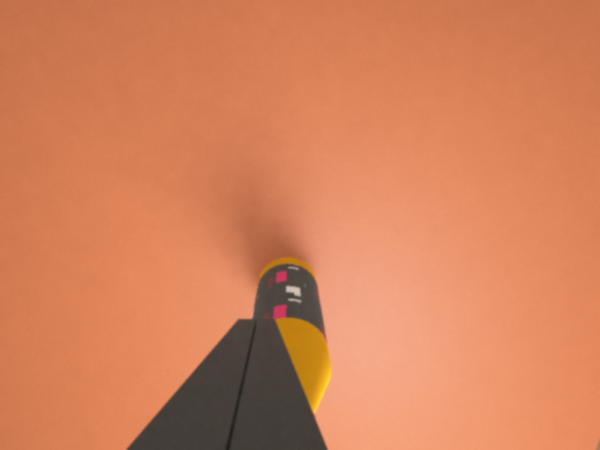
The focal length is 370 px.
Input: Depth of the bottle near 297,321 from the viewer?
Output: approx. 228 mm
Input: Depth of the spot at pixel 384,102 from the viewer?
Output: approx. 292 mm
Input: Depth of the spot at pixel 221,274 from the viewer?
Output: approx. 331 mm
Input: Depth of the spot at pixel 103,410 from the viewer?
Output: approx. 369 mm
